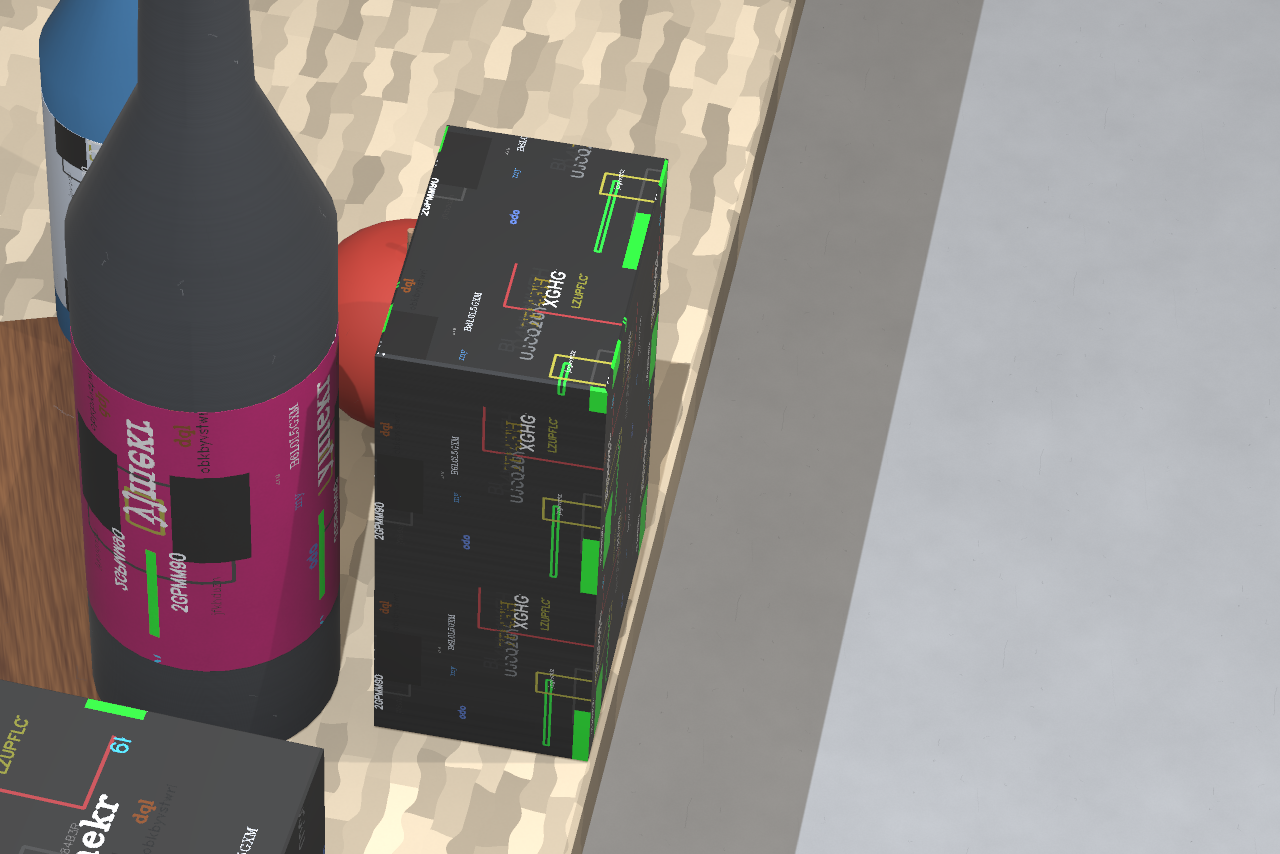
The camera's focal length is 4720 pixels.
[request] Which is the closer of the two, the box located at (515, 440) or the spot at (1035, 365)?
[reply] box located at (515, 440)
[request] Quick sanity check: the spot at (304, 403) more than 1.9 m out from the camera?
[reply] no
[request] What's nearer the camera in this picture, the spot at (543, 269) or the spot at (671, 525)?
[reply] spot at (543, 269)
